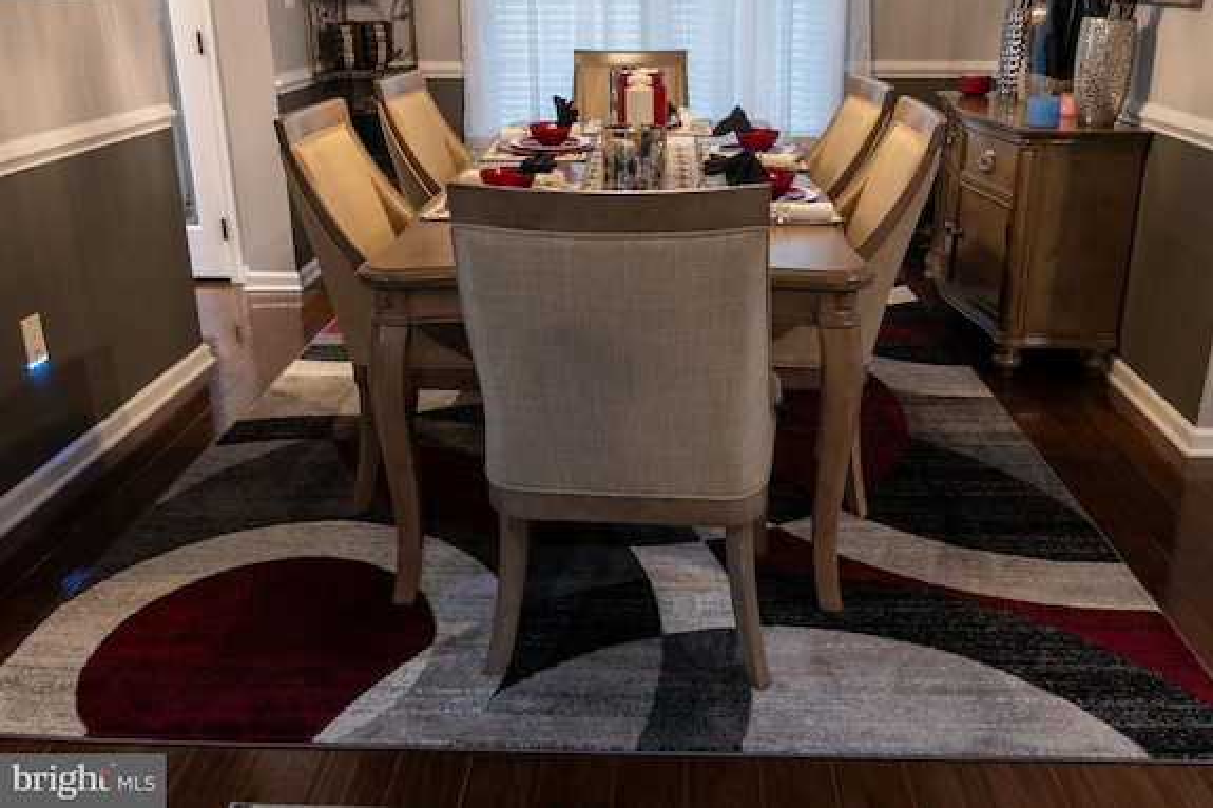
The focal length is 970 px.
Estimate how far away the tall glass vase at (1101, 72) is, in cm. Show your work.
Opposite edges: (1109, 17), (1095, 128)
Actual span ≈ 35.4 cm
Apparent span = √((1109 - 1095)² + (128 - 17)²) = 112 px
Depth = focal length × actual span / apparent span = 970 × 35.4 / 112 = 306.6 cm
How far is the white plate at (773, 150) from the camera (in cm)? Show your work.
Opposite edges: (707, 148), (798, 149)
Actual span ≈ 28.1 cm
Apparent span = √((798 - 707)² + (149 - 148)²) = 91 px
Depth = focal length × actual span / apparent span = 970 × 28.1 / 91 = 299.5 cm
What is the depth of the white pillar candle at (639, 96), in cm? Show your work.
Opposite edges: (638, 72), (639, 126)
Actual span ≈ 12.8 cm
Apparent span = √((639 - 638)² + (126 - 72)²) = 54 px
Depth = focal length × actual span / apparent span = 970 × 12.8 / 54 = 229.9 cm
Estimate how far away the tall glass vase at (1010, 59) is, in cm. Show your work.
Opposite edges: (1021, 7), (1007, 98)
Actual span ≈ 35.6 cm
Apparent span = √((1021 - 1007)² + (98 - 7)²) = 92 px
Depth = focal length × actual span / apparent span = 970 × 35.6 / 92 = 375.3 cm
